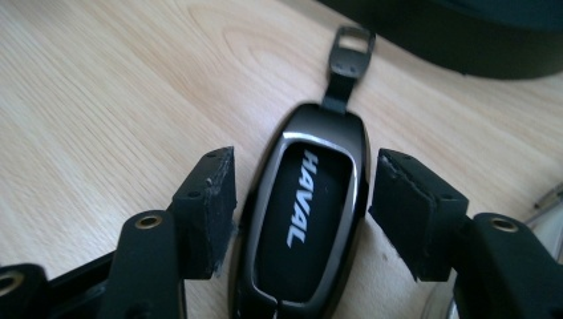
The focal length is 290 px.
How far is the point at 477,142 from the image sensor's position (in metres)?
0.13

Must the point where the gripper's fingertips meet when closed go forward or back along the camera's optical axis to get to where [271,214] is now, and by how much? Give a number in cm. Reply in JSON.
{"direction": "back", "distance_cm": 2.5}

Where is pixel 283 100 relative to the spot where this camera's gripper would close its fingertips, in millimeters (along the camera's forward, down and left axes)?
(26, -35, 8)

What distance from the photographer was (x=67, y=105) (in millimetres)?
133

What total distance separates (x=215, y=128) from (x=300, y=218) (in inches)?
2.34

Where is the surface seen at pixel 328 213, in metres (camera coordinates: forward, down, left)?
(0.098, 0.018, -0.016)

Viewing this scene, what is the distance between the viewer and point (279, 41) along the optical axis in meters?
0.16

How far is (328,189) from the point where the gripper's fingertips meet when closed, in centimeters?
2.1

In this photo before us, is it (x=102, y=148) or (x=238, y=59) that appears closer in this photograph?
(x=102, y=148)

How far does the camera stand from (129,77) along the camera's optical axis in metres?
0.14

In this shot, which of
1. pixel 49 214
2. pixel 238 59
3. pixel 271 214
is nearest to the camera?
pixel 271 214

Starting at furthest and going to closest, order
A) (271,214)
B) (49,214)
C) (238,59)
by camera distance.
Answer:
(238,59), (49,214), (271,214)

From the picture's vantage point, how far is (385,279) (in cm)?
10.2

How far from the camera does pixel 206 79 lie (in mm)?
143

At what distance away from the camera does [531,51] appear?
13.1 cm

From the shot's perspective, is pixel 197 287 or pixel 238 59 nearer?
pixel 197 287

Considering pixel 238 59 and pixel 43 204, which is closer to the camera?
pixel 43 204

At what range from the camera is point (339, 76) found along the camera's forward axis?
0.14 meters

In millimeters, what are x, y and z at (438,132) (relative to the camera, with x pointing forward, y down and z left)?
(132, -12, -73)

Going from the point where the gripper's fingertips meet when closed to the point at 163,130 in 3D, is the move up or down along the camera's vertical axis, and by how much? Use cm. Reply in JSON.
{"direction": "up", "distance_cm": 1.9}

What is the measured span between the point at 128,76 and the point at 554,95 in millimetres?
214

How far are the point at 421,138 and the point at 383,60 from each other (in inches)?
1.97

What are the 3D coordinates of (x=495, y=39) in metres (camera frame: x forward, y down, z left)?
(0.130, -0.054, -0.097)

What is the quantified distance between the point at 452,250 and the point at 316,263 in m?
0.04

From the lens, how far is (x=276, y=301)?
0.251 ft

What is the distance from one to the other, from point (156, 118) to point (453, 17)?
14.3 cm

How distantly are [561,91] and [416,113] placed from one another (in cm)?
8.0
